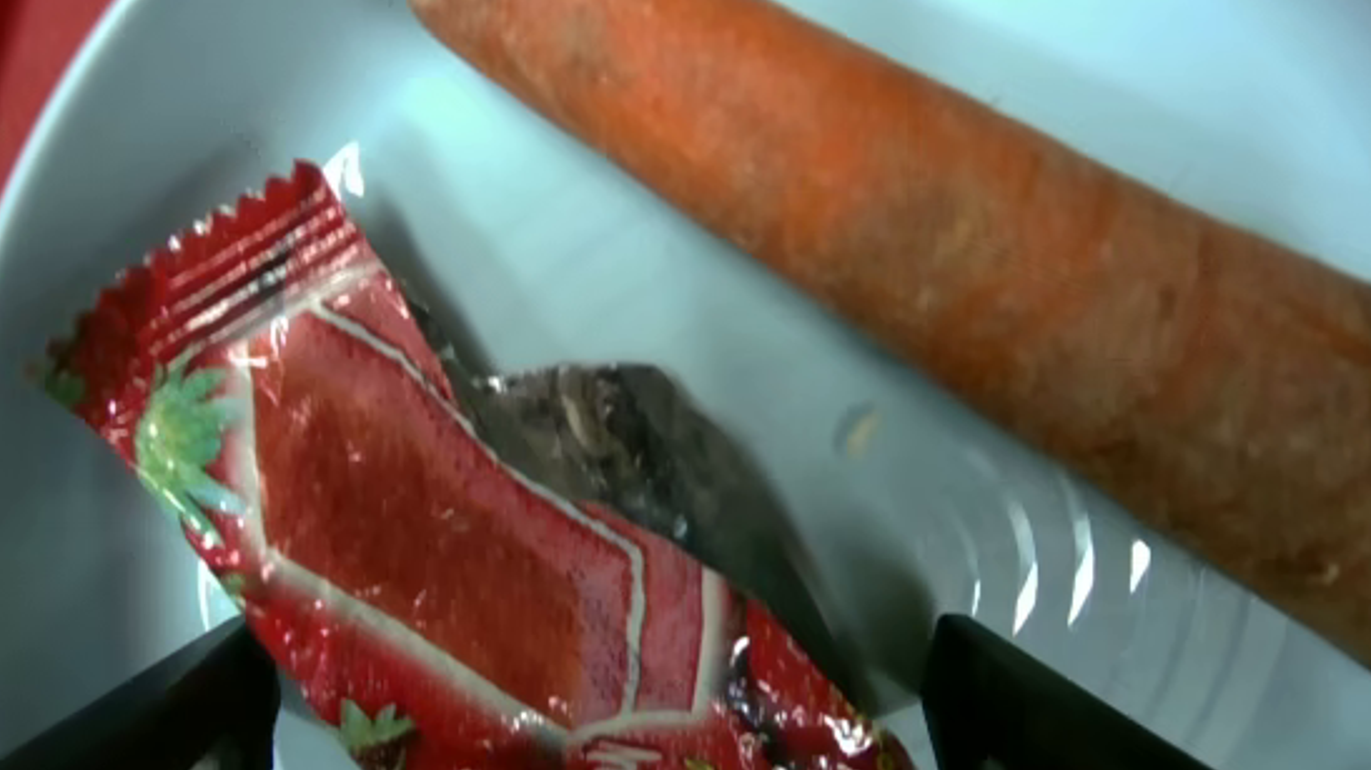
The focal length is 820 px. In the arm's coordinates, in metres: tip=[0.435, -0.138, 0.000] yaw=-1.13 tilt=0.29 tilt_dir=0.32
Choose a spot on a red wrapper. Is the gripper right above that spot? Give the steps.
Red wrapper: at (459, 543)
Going straight down, the gripper lands at: (599, 659)
Error right in the picture ≈ -0.014 m
Error up in the picture ≈ 0.020 m
Picture right, in the arm's axes = (cos(yaw), sin(yaw)) = (cos(-1.13), sin(-1.13)) = (0.427, -0.904)
Picture up, in the arm's axes = (-sin(yaw), cos(yaw)) = (0.904, 0.427)
Move = error right × picture right + error up × picture up = -0.014 × (0.427, -0.904) + 0.020 × (0.904, 0.427) = (0.012, 0.021) m
Target = tip + move = (0.435, -0.138) + (0.012, 0.021) = (0.447, -0.117) m
Distance to move = √(0.012² + 0.021²) = 0.024 m
Lined up (within 0.02 m)? 0.024 ≥ 0.02, so no
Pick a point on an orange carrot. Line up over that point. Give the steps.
Orange carrot: at (936, 244)
Going straight down, the gripper lands at: (599, 659)
Error right in the picture ≈ 0.026 m
Error up in the picture ≈ 0.048 m
Picture right, in the arm's axes = (cos(yaw), sin(yaw)) = (cos(-1.13), sin(-1.13)) = (0.427, -0.904)
Picture up, in the arm's axes = (-sin(yaw), cos(yaw)) = (0.904, 0.427)
Move = error right × picture right + error up × picture up = 0.026 × (0.427, -0.904) + 0.048 × (0.904, 0.427) = (0.054, -0.003) m
Target = tip + move = (0.435, -0.138) + (0.054, -0.003) = (0.489, -0.141) m
Distance to move = √(0.054² + (-0.003)²) = 0.054 m
Lined up to begin with (within 0.02 m)? 0.054 ≥ 0.02, so no
